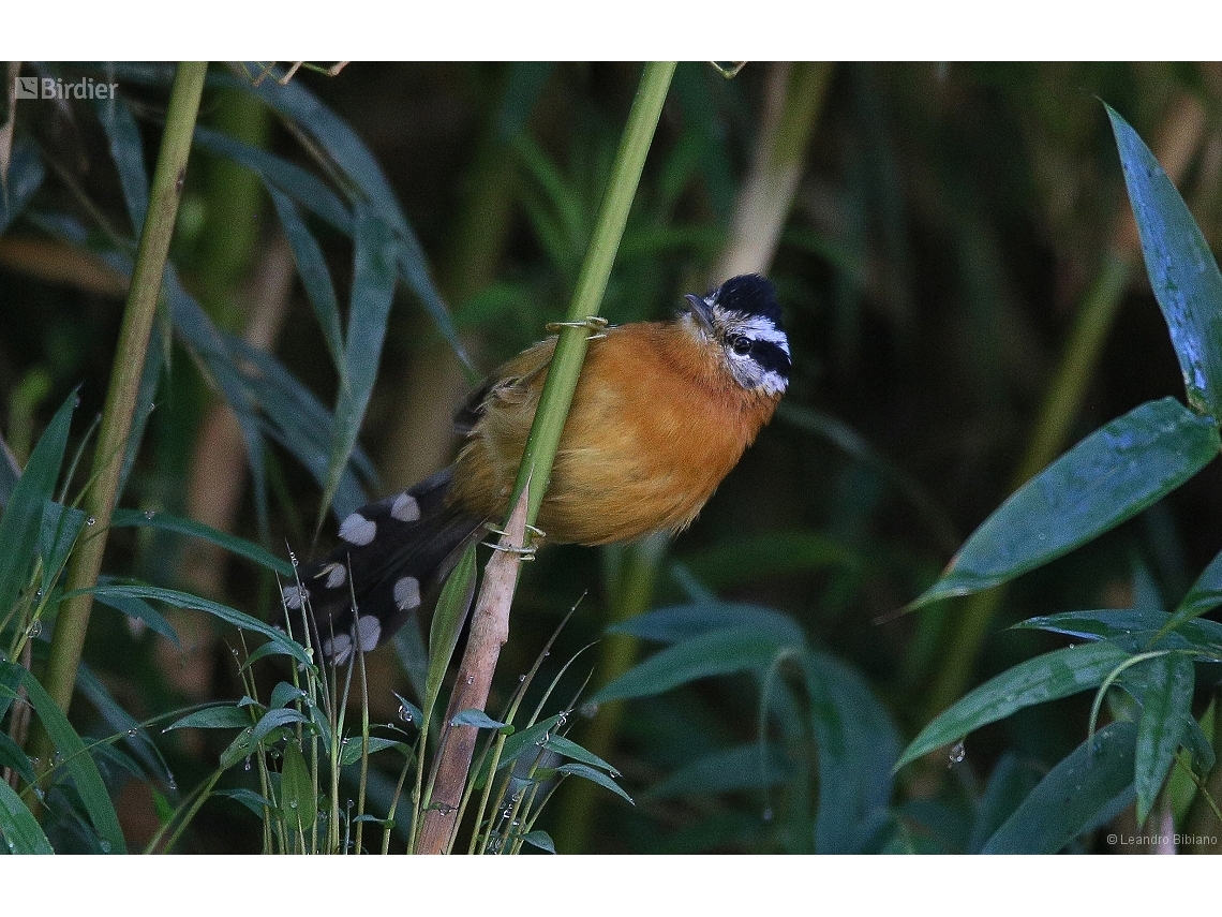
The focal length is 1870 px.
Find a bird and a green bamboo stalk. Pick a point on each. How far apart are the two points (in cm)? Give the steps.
Bird: pixel (596, 472), depth ≈ 43.6 cm
Green bamboo stalk: pixel (542, 460), depth ≈ 37.5 cm
Difference across the image ≈ 1.1 cm
Depth difference = 43.6 − 37.5 = 6.1 cm
Distance = √(difference across the image² + depth difference²) = √(1.1² + 6.1²) = 6.2 cm
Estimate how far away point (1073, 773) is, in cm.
39.9
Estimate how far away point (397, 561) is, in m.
0.47
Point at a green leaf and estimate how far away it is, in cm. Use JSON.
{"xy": [362, 341], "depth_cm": 42.1}
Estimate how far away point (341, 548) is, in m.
0.46
